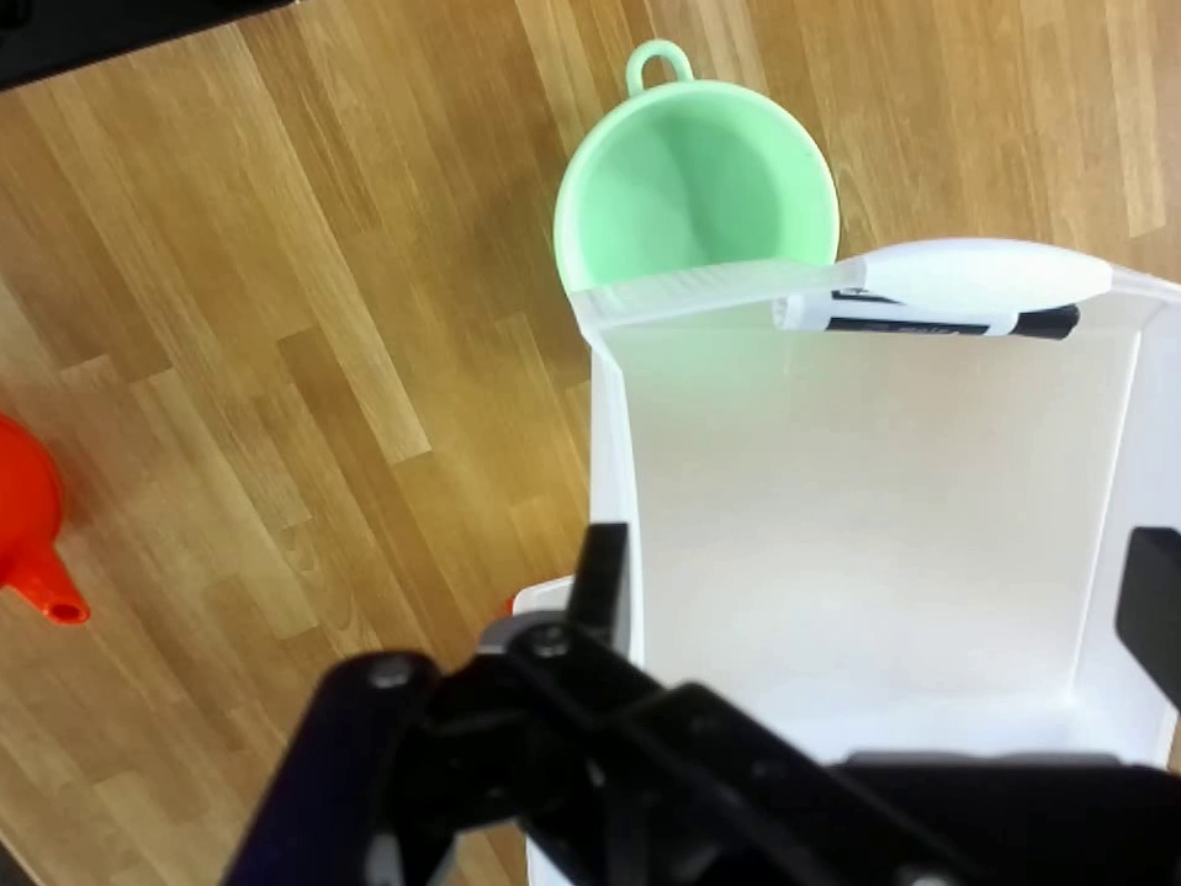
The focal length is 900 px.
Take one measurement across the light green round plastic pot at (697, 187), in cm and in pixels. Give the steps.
Physical span ≈ 13.0 cm
Opposite edges: (566, 170), (814, 144)
Span in pixels = √((814 − 566)² + (170 − 144)²) = 249 px
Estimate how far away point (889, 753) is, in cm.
41.4
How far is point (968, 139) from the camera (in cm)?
56.0
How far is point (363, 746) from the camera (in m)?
0.095
